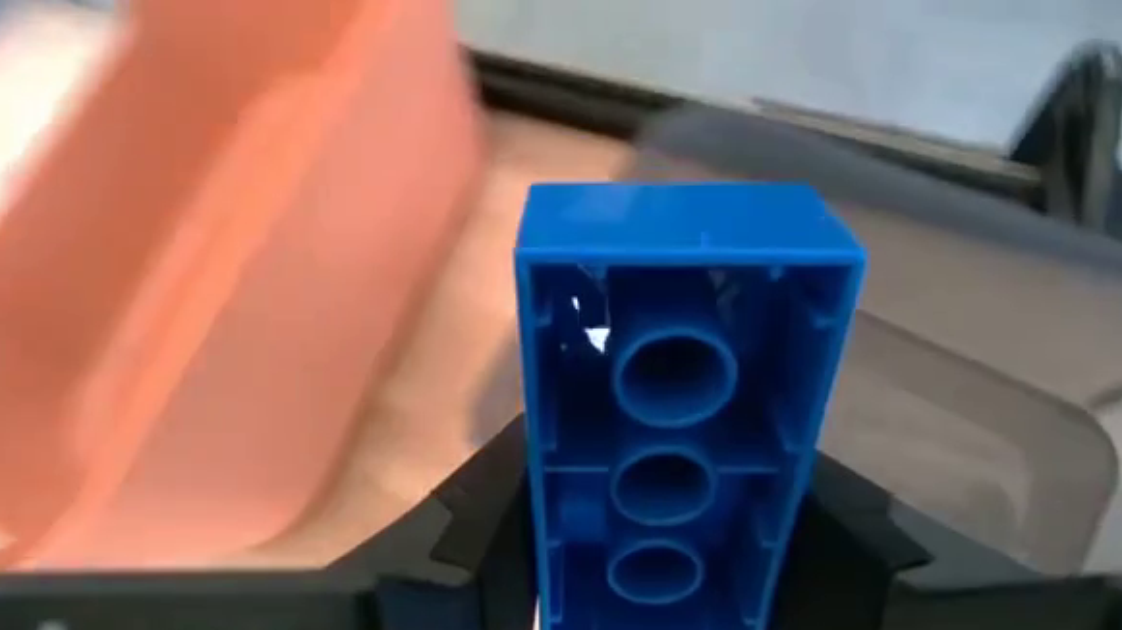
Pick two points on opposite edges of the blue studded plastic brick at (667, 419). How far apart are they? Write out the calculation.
Actual size ~ 3.3 cm
Edges: (528, 419), (821, 419)
Apparent size = 821 - 528 = 293 px
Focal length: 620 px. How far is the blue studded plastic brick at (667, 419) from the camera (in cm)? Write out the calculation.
Distance from the camera = focal length * actual size / apparent size = 620 * 3.3 / 293 = 7.0 cm
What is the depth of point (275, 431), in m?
0.214
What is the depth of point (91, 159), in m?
0.285
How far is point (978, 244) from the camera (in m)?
0.199
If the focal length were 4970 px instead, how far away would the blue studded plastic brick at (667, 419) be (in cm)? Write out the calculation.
Distance from the camera = focal length * actual size / apparent size = 4970 * 3.3 / 293 = 56.0 cm
